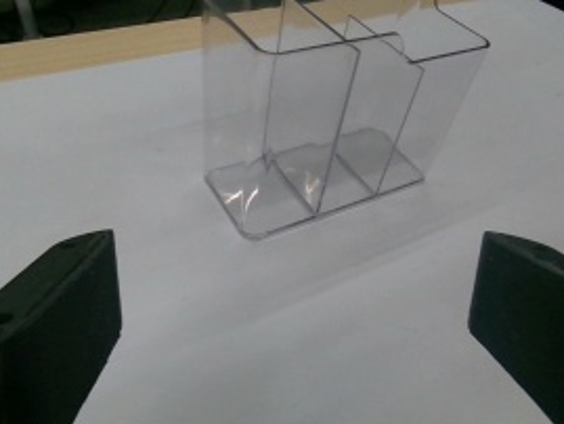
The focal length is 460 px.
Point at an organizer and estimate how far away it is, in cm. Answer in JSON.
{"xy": [338, 76], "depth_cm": 18.2}
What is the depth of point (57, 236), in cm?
22.9
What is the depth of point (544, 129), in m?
0.332
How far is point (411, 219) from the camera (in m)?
0.259
